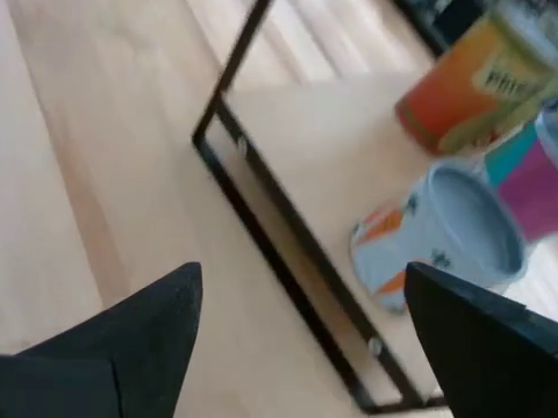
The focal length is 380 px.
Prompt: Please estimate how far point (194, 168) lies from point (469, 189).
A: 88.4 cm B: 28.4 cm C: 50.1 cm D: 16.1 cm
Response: D

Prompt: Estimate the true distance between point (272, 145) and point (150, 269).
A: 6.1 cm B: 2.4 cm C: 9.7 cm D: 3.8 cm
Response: C

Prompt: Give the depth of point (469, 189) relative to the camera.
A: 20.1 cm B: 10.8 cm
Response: A

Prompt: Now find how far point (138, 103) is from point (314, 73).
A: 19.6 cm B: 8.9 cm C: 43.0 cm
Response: A

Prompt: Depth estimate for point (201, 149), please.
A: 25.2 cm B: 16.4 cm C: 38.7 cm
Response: A

